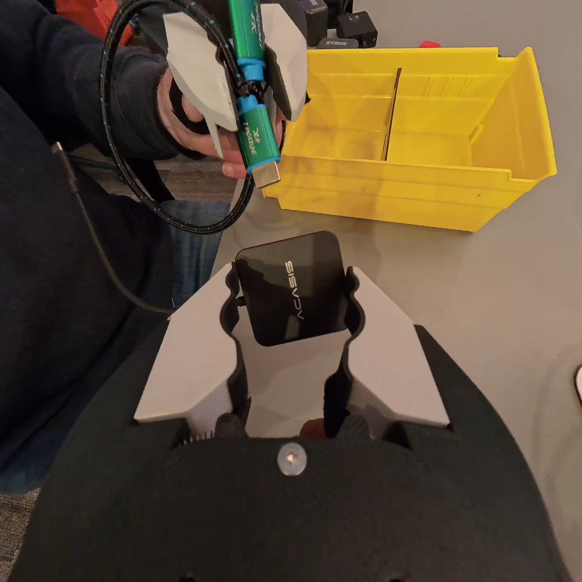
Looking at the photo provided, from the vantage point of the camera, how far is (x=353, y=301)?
0.337 feet

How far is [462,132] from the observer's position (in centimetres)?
38.2

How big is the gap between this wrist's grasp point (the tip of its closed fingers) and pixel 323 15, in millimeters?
691

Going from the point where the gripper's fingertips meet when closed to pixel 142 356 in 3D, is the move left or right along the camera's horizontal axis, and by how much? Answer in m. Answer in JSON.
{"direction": "left", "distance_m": 0.047}

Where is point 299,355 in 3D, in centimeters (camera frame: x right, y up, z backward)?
(1.0, -7.3, -27.9)

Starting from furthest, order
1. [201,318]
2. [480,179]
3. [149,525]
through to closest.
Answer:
[480,179], [201,318], [149,525]

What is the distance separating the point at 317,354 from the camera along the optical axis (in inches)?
10.94

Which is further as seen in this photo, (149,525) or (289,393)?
(289,393)

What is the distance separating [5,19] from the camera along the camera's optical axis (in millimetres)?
259

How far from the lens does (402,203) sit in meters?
0.297

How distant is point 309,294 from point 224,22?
0.183 meters

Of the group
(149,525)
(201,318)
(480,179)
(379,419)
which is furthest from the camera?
(480,179)

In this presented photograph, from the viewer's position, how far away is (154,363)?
2.90 inches

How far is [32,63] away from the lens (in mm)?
284

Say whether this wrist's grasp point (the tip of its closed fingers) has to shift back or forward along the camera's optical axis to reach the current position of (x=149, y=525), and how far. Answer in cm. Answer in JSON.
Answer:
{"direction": "back", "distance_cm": 11.2}

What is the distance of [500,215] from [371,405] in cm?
38.7

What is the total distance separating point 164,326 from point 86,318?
0.781 ft

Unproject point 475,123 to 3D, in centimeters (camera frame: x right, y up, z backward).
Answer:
(27.6, 25.2, -36.6)

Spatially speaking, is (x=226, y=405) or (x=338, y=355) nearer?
(x=226, y=405)

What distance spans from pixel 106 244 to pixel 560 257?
1.772ft

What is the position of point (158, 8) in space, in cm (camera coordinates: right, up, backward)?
(-7.5, 16.0, -13.9)

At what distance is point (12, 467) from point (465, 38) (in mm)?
1005

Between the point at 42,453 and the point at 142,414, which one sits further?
the point at 42,453

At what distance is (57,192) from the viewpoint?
9.80 inches

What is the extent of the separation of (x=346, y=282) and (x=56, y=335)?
0.279 m

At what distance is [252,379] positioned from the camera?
27.3 centimetres

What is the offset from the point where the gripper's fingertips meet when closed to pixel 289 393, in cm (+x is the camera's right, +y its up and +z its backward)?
(-0.2, -12.6, -11.1)
